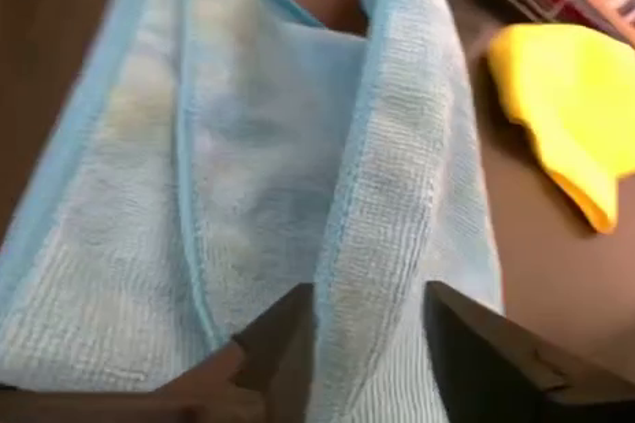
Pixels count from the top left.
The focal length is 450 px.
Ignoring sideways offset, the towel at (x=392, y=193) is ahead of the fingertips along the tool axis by 3.9 cm.
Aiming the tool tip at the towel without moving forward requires 1.1 cm right and 1.5 cm up.
